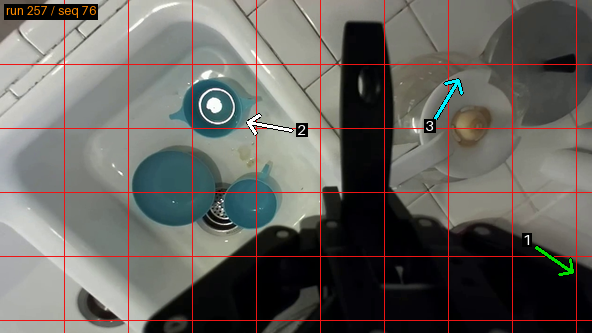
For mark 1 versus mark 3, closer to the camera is mark 1.
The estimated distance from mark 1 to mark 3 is 10.1 inches.
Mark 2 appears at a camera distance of 25.4 inches.
